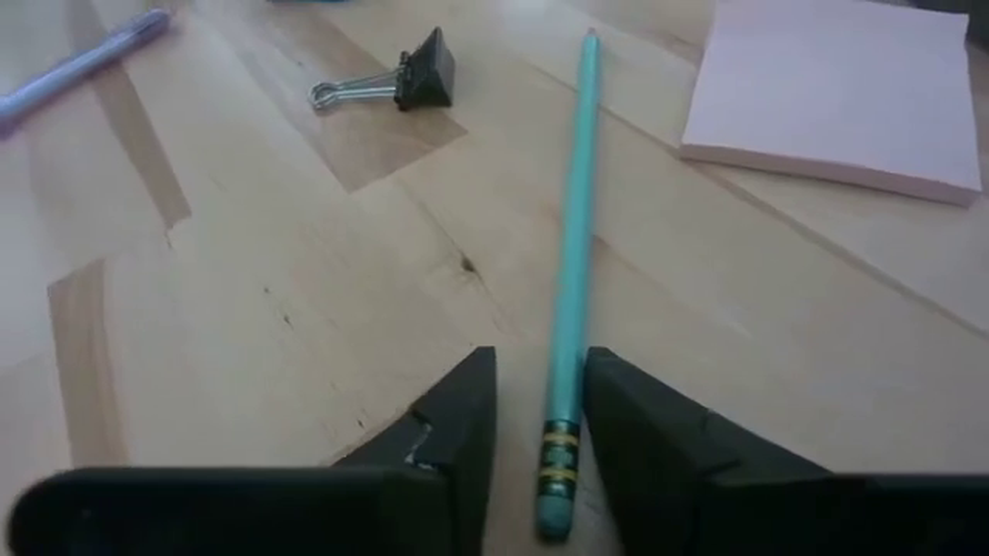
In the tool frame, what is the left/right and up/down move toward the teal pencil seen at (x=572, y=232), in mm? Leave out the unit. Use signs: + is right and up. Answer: (6, 28)
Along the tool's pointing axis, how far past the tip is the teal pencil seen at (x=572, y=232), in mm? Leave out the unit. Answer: 8
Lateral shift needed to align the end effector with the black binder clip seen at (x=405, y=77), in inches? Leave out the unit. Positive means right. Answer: -1.4
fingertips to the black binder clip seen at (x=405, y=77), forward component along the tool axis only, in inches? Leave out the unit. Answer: 2.4
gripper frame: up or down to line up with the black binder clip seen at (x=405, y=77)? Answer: up
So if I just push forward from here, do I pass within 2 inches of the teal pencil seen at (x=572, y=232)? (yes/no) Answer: Yes
